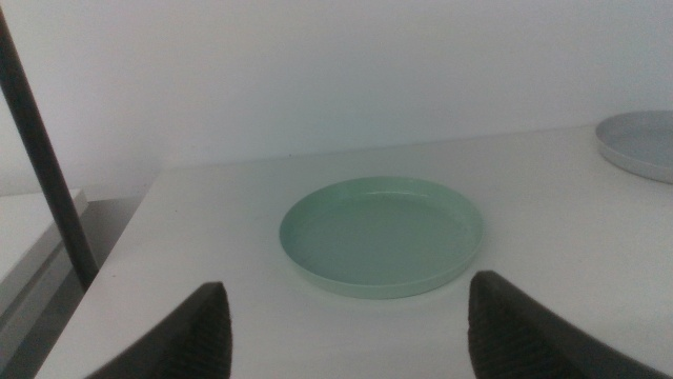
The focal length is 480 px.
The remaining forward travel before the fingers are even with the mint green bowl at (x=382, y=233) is 32.0 centimetres.
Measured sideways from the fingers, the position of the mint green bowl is 4.2 centimetres right.
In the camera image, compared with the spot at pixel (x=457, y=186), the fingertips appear lower.
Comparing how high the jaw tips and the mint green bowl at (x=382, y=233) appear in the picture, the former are lower.
